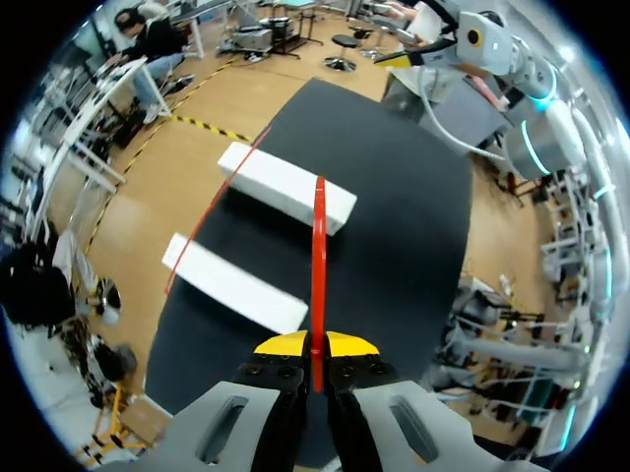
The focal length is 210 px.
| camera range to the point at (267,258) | 44 centimeters. |
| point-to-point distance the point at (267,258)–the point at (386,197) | 33 centimeters. |
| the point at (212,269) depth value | 32 centimeters. |
